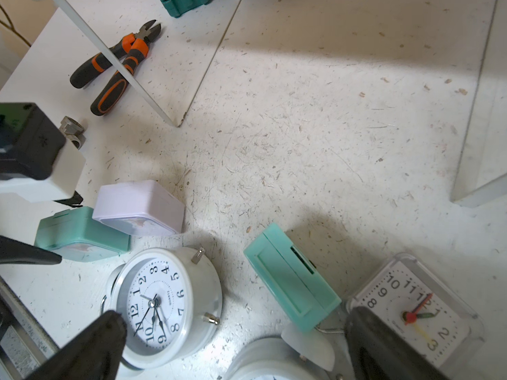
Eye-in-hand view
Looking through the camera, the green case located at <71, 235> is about 8 inches away.
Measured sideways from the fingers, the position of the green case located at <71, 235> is 6 inches left.
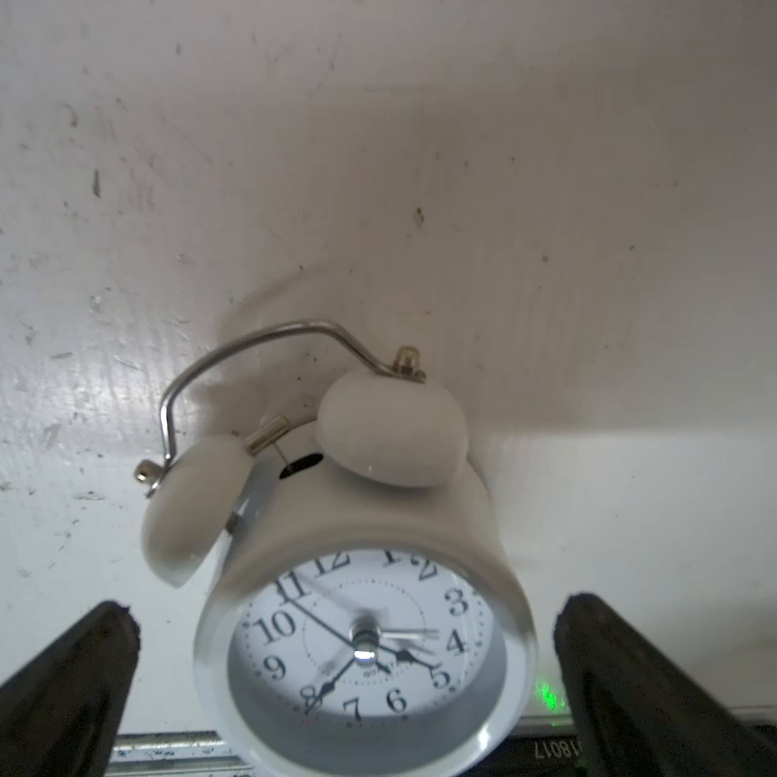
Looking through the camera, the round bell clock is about 4 inches away.
